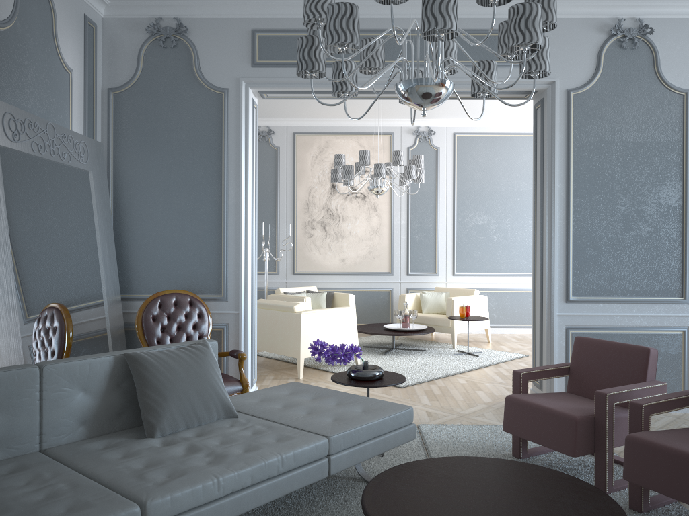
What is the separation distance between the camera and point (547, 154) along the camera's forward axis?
4.04m

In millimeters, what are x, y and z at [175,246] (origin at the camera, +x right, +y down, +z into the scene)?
(-1145, -9, 4052)

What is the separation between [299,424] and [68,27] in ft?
9.00

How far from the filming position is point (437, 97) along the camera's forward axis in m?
2.28

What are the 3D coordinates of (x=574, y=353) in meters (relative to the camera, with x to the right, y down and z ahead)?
(1.26, 0.58, 3.25)

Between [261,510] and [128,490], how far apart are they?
0.82 meters

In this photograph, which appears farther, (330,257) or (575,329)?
(330,257)

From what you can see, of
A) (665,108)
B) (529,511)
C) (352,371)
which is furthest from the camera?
(665,108)

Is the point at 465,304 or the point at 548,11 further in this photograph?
the point at 465,304

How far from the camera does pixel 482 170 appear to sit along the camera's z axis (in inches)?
302

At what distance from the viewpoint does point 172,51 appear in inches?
159

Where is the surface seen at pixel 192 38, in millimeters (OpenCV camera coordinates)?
(-1029, -1419, 4047)

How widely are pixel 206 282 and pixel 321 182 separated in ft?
12.6

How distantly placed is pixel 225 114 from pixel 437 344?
3.84m

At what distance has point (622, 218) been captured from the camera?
4016mm

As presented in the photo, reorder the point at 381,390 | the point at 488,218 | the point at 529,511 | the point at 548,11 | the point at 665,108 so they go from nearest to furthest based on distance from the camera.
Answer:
the point at 529,511 < the point at 548,11 < the point at 665,108 < the point at 381,390 < the point at 488,218

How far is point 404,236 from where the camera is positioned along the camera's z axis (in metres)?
7.67

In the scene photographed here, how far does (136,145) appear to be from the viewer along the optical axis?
405cm

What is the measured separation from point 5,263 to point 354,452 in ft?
5.80

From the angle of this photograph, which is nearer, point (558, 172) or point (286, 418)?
point (286, 418)

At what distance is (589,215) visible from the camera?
4.02 m

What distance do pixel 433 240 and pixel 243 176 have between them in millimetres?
4069

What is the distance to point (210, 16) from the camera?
404cm
